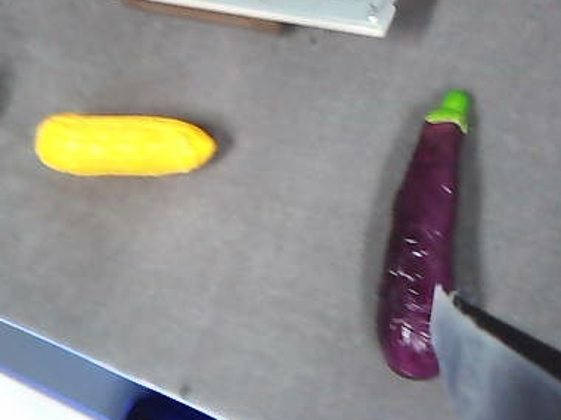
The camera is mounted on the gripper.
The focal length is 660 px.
Point to the eggplant, then give the depth in centimetres. Write missing for anything that's not in the picture.
(422, 236), 36 centimeters
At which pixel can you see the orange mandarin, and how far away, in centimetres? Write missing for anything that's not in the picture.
missing
